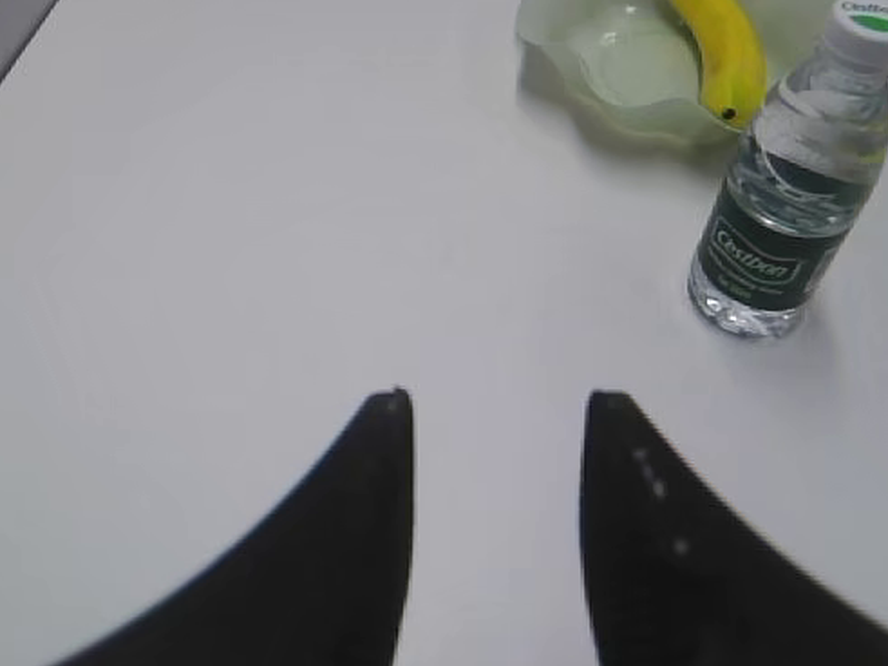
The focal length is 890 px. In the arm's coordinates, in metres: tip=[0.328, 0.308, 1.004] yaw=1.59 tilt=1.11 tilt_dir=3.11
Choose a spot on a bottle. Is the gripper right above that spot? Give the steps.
Bottle: pixel (793, 178)
Going straight down, the gripper lands: below the image
Offset right in the image ≈ 0.139 m
Offset up in the image ≈ 0.202 m
Image right, in the arm's axes = (cos(yaw), sin(yaw)) = (cos(1.59), sin(1.59)) = (-0.019, 1.000)
Image up, in the arm's axes = (-sin(yaw), cos(yaw)) = (-1.000, -0.019)
Move = offset right · image right + offset up · image up = 0.139 · (-0.019, 1.000) + 0.202 · (-1.000, -0.019) = (-0.205, 0.135) m
Target = tip + move = (0.328, 0.308) + (-0.205, 0.135) = (0.123, 0.443) m
Distance to move = √((-0.205)² + 0.135²) = 0.245 m
Lined up (within 0.02 m)? 0.245 ≥ 0.02, so no
